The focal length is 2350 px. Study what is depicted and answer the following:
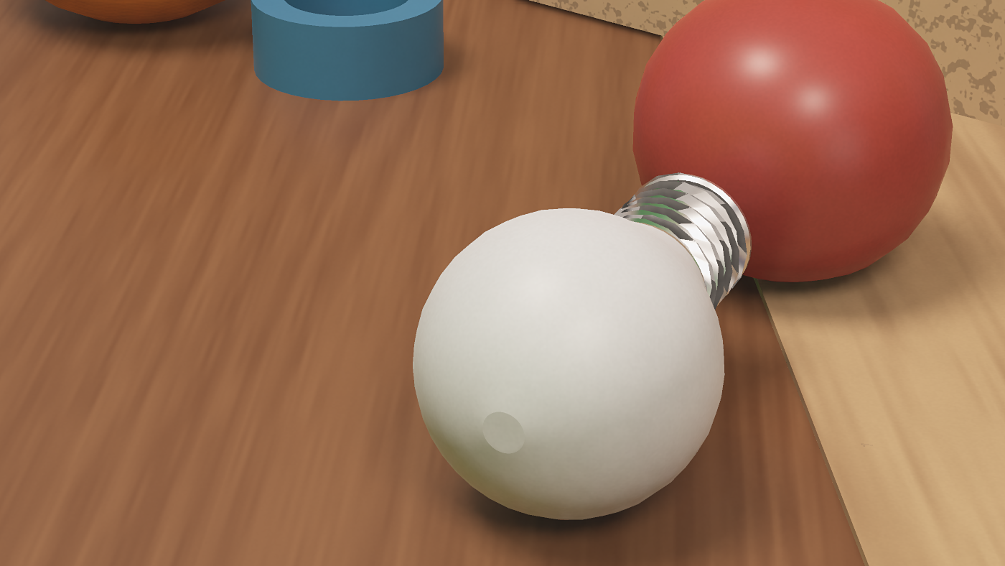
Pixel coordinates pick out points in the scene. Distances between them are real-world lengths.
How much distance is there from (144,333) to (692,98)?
11.6 cm

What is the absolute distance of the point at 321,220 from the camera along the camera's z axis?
0.511m

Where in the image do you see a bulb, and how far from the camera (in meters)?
(583, 348), 0.370 meters

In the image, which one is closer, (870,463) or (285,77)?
(870,463)

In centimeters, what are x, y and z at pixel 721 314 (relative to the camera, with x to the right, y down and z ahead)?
(4.4, 0.6, 47.0)

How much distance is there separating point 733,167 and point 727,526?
0.081 meters

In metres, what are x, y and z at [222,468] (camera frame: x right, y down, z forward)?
(-0.049, 0.033, 0.415)

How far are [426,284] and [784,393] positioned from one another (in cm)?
8.3

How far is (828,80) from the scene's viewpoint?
445 millimetres

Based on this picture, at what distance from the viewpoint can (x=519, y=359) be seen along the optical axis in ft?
1.217

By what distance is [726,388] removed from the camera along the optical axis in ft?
1.452

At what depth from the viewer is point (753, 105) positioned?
44.6cm

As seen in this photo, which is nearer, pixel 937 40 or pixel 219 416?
pixel 219 416

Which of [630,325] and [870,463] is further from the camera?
[870,463]

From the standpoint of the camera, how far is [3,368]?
1.472 ft

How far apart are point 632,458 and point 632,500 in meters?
0.013

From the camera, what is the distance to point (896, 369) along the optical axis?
446mm

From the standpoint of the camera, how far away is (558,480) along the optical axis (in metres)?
0.377
